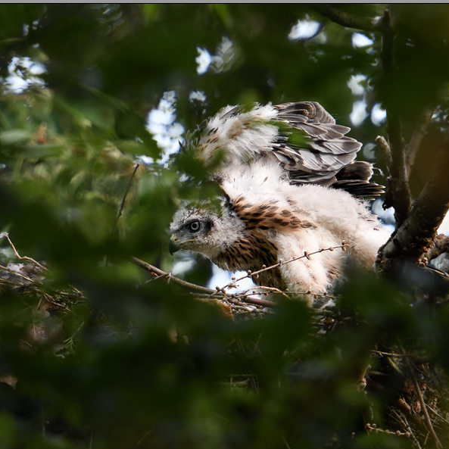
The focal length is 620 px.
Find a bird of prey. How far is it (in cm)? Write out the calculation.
Location: (282, 198)
Opposite edges: (197, 132), (370, 265)
Size in pixels = sqrt((370 - 197)^2 + (265 - 132)^2) = 218 px
Real size ≈ 27.5 cm
Distance = focal length * real size / size in pixels = 620 * 27.5 / 218 = 78.2 cm
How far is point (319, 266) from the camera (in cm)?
74.5
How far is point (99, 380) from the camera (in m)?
0.29
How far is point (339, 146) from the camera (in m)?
0.80
